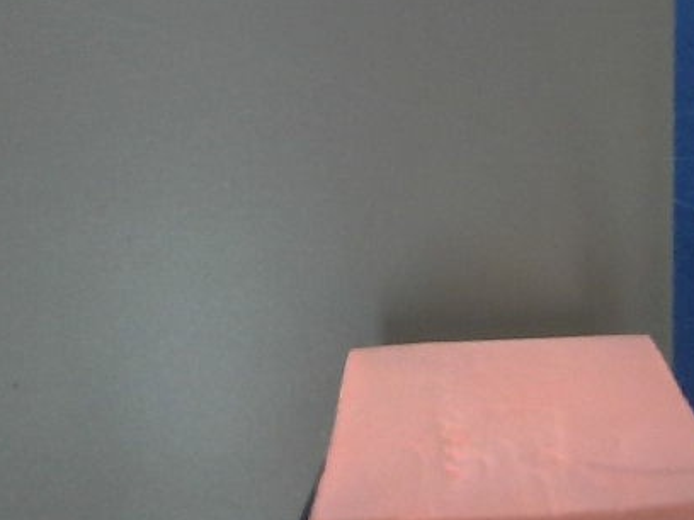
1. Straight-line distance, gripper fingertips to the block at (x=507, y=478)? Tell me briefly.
The distance separating the block at (x=507, y=478) from the fingertips is 4.2 cm.
